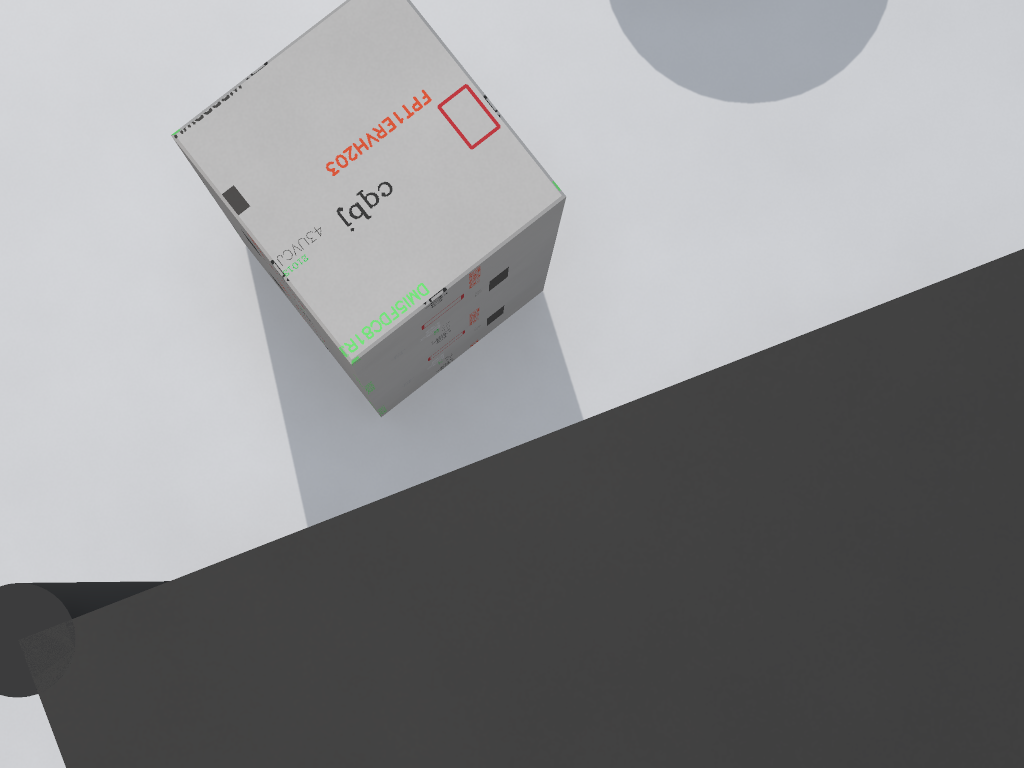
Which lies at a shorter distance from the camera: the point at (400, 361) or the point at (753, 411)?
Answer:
The point at (753, 411).
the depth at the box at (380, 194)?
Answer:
0.575 m.
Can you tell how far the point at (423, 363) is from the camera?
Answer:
0.699 m.
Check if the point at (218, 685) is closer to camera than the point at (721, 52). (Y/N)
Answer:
Y.
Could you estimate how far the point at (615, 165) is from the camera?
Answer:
0.769 m.
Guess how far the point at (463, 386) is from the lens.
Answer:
0.763 m.
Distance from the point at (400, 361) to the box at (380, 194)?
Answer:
0.083 m.
